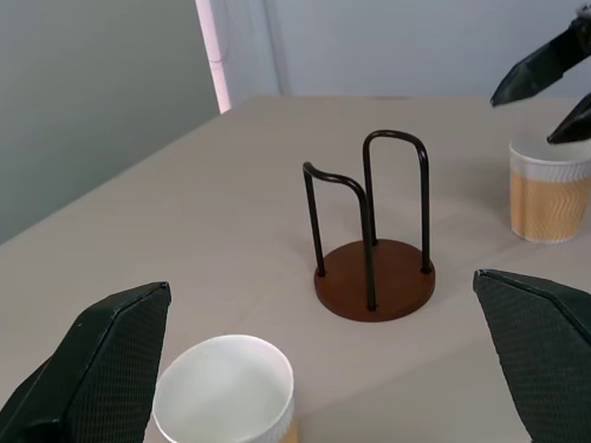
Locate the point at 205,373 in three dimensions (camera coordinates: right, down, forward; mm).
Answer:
(-51, 86, 256)

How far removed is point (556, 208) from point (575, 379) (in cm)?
36.4

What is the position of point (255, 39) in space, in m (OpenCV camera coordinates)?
(-0.091, -0.418, 1.072)

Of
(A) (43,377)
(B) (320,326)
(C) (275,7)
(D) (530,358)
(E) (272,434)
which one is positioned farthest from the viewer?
(C) (275,7)

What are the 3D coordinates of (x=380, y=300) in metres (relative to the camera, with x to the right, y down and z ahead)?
(0.068, 0.064, 0.378)

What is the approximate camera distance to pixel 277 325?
1.241ft

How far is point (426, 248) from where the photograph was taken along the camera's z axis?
394 mm

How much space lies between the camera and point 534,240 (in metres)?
0.415

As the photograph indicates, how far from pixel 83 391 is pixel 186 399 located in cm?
20.3

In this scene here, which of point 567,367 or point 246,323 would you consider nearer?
point 567,367

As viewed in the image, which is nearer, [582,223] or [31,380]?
[31,380]

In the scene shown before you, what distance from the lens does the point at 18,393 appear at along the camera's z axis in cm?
6.1

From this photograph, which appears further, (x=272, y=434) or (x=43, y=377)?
(x=272, y=434)

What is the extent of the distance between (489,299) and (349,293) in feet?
0.967

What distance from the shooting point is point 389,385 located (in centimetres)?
31.4

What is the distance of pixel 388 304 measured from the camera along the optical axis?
14.68 inches

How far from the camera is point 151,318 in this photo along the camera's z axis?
0.297 ft

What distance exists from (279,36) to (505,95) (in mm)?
802

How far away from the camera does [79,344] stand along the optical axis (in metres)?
0.069

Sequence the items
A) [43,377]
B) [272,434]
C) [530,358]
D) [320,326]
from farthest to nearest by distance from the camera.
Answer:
[320,326] → [272,434] → [530,358] → [43,377]

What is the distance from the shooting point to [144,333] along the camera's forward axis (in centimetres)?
8.6

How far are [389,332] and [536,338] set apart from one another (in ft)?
0.916

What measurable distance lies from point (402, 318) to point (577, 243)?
0.560 ft
